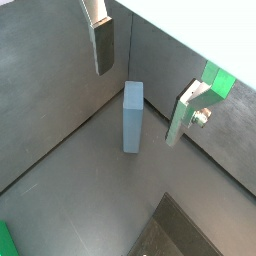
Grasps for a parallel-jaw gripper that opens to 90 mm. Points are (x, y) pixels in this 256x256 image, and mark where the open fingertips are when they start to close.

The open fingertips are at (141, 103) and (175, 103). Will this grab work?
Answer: No

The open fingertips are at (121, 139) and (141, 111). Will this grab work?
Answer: No

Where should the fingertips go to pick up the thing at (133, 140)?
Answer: [[117, 110], [148, 112]]

